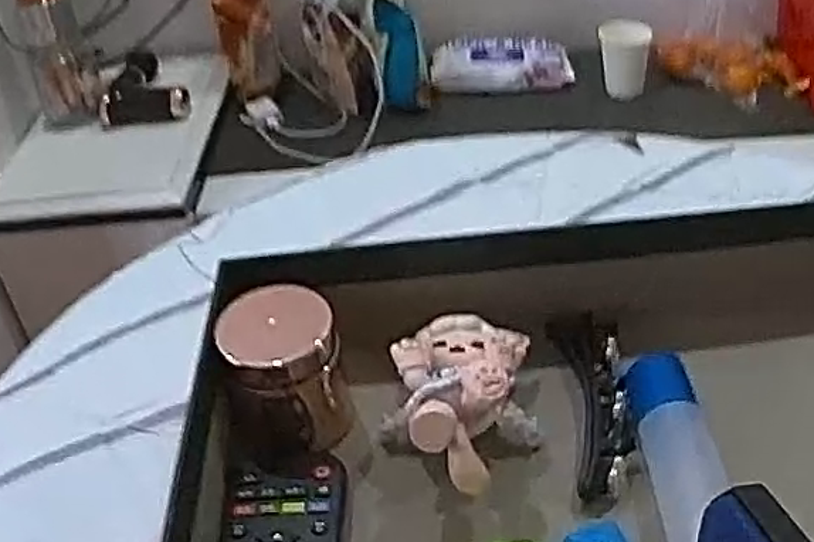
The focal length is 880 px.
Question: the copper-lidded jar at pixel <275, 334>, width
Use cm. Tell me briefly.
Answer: Width-wise, the copper-lidded jar at pixel <275, 334> comes in at 4.1cm.

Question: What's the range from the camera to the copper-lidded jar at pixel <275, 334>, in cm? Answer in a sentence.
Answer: Relative to the camera, the copper-lidded jar at pixel <275, 334> sits at a depth of 31.8cm.

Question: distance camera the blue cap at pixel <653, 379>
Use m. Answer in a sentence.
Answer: Measured from the camera, the blue cap at pixel <653, 379> is 0.308m away.

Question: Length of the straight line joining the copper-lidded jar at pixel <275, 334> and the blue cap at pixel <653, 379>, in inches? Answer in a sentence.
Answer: Going straight from the copper-lidded jar at pixel <275, 334> to the blue cap at pixel <653, 379> covers 5.6in.

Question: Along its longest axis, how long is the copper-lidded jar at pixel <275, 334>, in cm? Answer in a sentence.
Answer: The span of the copper-lidded jar at pixel <275, 334> along its longest direction is 6.5cm.

